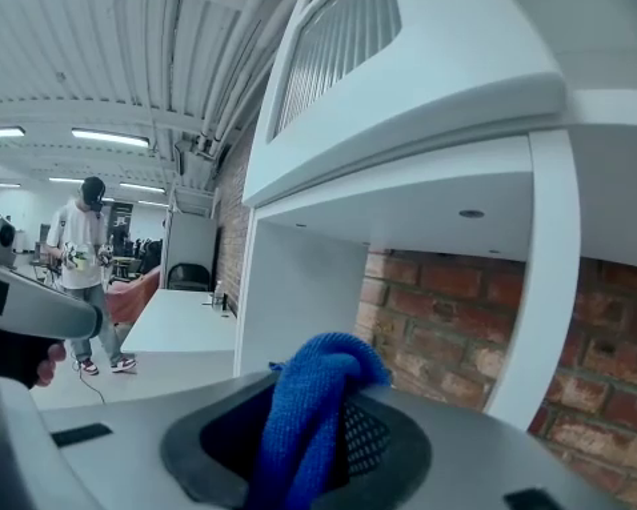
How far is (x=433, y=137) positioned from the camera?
76 mm

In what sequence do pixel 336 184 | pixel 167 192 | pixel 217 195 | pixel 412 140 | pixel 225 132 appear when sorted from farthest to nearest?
pixel 167 192 → pixel 217 195 → pixel 225 132 → pixel 336 184 → pixel 412 140

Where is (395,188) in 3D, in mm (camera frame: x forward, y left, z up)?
(99, -39, 34)

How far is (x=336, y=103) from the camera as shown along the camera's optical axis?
4.44 inches

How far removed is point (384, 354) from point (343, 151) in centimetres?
42.5

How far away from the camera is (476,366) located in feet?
0.85

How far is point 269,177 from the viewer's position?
0.18 meters

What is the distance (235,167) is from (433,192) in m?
2.40

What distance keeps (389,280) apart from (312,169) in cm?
35.0

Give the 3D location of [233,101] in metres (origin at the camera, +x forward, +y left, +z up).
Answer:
(1.501, 0.722, 1.389)

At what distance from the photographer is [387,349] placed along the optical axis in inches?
15.79

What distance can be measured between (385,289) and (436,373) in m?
0.20

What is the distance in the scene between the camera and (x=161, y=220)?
11.963 ft

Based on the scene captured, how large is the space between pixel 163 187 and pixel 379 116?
4.87m

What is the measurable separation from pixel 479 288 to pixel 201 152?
3371mm

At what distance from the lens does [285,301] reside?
0.929ft

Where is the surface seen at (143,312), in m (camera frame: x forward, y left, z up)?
(0.944, 1.071, -0.329)

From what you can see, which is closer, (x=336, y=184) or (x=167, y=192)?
(x=336, y=184)

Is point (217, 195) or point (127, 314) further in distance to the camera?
point (217, 195)

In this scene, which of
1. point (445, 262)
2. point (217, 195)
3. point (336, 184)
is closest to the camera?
point (336, 184)

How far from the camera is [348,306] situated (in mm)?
365

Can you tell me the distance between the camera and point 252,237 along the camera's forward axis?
25.4 centimetres

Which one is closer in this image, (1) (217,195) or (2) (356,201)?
(2) (356,201)
